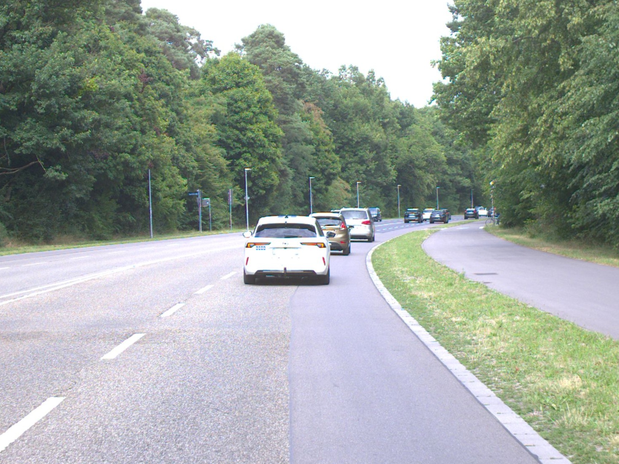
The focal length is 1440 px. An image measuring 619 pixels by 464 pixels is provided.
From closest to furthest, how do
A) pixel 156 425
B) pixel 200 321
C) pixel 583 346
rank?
1. pixel 156 425
2. pixel 583 346
3. pixel 200 321

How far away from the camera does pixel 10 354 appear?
14791 mm

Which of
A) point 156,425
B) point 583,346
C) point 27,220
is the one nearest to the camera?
point 156,425

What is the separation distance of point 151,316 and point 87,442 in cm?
1066

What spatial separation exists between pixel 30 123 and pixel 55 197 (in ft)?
15.1

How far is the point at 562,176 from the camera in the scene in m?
53.0

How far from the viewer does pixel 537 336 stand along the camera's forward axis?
16.2 m

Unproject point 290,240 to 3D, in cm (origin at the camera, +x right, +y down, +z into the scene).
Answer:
(-38, 16, 2833)

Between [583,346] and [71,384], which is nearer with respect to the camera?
[71,384]

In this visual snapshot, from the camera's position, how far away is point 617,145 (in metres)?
37.9

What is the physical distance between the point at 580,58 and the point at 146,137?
32.5 meters

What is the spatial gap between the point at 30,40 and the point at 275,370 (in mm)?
54839

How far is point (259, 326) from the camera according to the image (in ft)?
61.0

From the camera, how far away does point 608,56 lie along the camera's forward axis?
41193mm

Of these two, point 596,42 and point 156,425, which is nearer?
point 156,425

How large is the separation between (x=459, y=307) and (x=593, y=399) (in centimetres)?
1014

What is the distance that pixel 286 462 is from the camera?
8536mm

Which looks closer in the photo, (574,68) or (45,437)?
(45,437)

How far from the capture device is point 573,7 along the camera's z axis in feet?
155

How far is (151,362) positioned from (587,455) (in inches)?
240

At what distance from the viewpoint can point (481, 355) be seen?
1501 cm

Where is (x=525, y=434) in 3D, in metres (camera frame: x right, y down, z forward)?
(1.47, 1.38, 9.84)

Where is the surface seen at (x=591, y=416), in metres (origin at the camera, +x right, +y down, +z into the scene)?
(2.03, 1.32, 10.39)
